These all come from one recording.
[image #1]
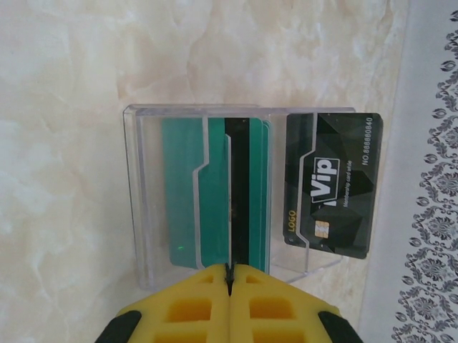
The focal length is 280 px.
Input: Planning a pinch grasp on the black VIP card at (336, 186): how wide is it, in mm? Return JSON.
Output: {"result_mm": 53}
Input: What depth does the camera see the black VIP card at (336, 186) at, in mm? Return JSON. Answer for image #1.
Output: {"result_mm": 173}
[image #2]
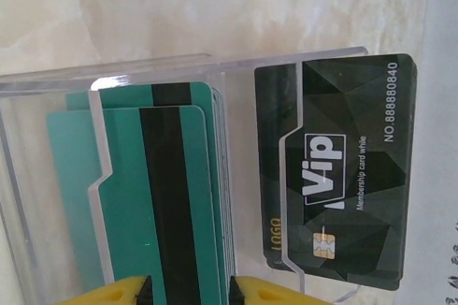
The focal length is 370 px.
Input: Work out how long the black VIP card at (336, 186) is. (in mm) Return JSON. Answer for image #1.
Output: {"result_mm": 89}
